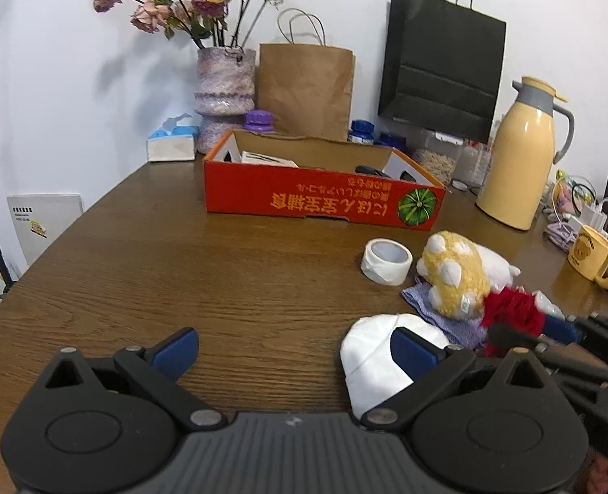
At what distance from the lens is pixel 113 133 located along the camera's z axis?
0.66 m

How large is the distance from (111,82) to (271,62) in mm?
438

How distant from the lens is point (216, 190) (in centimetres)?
36.4

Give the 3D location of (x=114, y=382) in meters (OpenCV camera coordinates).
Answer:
(-0.062, 0.044, 0.077)

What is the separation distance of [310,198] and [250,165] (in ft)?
0.28

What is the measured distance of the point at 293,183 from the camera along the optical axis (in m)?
0.37

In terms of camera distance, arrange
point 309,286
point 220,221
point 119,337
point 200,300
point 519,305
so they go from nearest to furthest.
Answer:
point 519,305, point 119,337, point 200,300, point 309,286, point 220,221

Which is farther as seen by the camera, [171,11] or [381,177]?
[171,11]

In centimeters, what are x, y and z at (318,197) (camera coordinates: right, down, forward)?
(1.9, -6.3, 37.8)

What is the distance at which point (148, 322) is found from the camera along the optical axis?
0.694 feet

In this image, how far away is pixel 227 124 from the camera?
57.7 centimetres

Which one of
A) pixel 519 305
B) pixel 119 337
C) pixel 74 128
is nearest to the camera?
pixel 519 305

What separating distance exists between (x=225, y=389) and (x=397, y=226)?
1.058ft

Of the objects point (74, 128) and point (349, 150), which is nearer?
point (349, 150)

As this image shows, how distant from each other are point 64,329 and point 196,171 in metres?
0.40

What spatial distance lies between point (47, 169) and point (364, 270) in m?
1.00

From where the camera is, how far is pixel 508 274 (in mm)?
264

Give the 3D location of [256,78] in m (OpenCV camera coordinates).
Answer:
(-0.105, -0.384, 0.603)

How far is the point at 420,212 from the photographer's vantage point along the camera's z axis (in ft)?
1.32

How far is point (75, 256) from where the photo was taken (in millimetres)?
266

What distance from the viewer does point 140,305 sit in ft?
0.74

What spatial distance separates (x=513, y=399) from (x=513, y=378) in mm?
26

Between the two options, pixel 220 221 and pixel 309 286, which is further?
pixel 220 221
